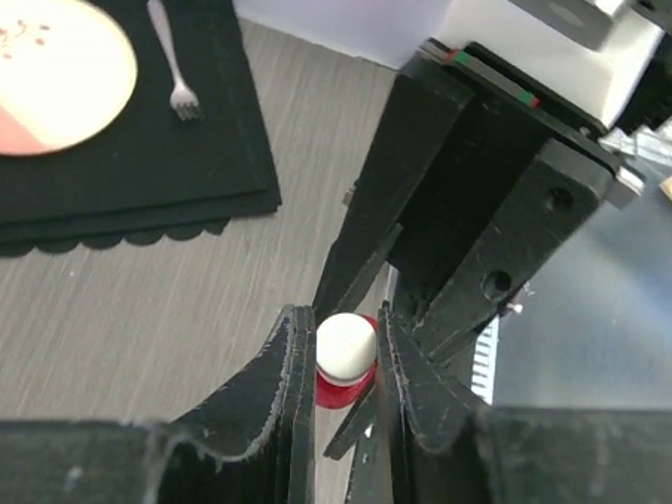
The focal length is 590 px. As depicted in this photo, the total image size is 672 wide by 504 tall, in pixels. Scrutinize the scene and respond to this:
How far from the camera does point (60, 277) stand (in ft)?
1.75

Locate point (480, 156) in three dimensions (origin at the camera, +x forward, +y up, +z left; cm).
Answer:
(18.1, 3.0, -4.6)

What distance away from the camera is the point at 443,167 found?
19.2cm

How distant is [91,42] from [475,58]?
1.883 ft

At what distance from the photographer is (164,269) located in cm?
55.9

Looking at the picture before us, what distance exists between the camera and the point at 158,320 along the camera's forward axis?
1.765ft

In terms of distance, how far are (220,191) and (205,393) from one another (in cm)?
20.0

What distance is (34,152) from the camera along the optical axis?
564 millimetres

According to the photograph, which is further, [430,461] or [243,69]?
[243,69]

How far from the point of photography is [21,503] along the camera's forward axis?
0.03m

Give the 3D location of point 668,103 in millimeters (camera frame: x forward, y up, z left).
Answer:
(266, 70, -156)

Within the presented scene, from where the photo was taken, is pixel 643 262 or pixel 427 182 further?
pixel 643 262

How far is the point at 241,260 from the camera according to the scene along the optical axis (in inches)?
22.85

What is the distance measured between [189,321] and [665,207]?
61.5cm

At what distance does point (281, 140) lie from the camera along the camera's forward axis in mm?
651

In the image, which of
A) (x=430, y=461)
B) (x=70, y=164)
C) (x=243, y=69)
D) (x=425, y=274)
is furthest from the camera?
(x=243, y=69)

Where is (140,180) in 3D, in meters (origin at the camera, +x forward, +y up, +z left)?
(0.581, 0.070, 0.192)

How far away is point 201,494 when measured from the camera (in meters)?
0.04

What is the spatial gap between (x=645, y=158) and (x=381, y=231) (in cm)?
72.7

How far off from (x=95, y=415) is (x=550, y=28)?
468 mm

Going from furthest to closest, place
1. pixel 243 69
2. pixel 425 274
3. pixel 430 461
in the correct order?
pixel 243 69, pixel 425 274, pixel 430 461

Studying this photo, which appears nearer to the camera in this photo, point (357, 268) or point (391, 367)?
point (391, 367)
